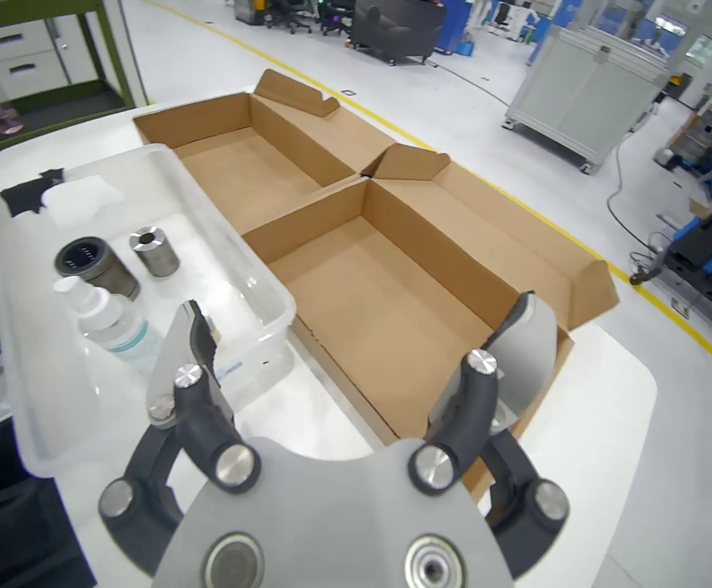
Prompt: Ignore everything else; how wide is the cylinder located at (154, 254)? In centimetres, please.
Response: 3.7 cm

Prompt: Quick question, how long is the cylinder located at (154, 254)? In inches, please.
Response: 2.4 in

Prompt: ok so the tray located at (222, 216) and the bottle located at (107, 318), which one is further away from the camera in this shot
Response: The tray

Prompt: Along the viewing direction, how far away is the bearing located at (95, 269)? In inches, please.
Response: 9.9 in

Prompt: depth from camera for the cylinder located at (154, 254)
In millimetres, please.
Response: 300 mm

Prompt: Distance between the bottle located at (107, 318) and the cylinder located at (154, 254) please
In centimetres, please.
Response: 13.1 cm

